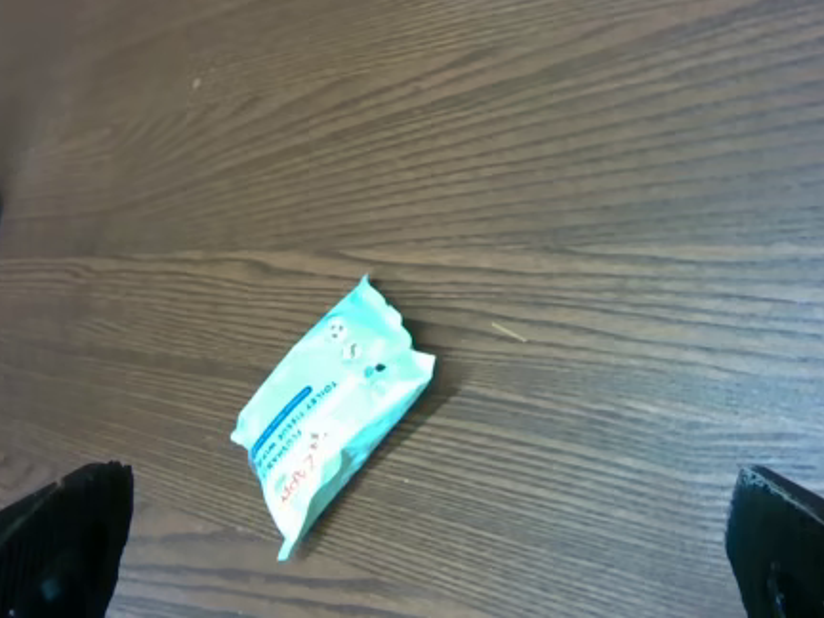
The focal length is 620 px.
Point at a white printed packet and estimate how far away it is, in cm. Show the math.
Location: (348, 380)
Edge pixels: (262, 486), (400, 316)
Size in pixels = √((400 − 262)² + (486 − 316)²) = 219 px
Real size ≈ 10.9 cm
Distance from the camera = focal length × real size ÷ size in pixels = 620 × 10.9 ÷ 219 = 30.9 cm
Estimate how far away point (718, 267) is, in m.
0.255
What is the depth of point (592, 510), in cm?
25.2
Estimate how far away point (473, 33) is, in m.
0.362
